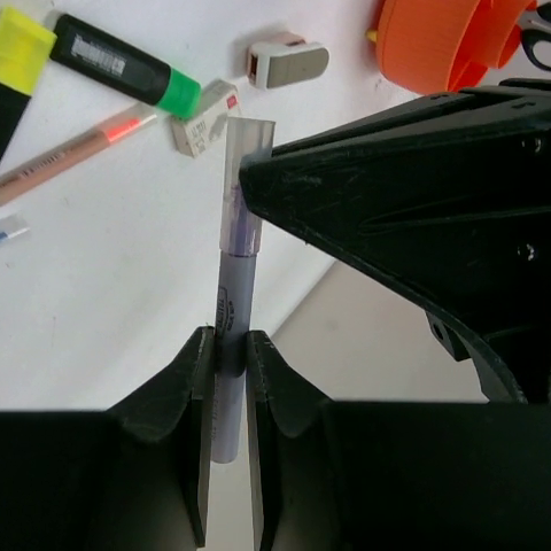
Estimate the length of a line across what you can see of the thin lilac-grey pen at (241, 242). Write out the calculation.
Actual size ≈ 11.4 cm
Opposite edges: (223, 463), (251, 120)
Size in the image = √((251 - 223)² + (463 - 120)²) = 344 px
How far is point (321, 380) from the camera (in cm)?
68.6
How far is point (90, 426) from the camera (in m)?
0.035
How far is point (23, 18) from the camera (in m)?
0.203
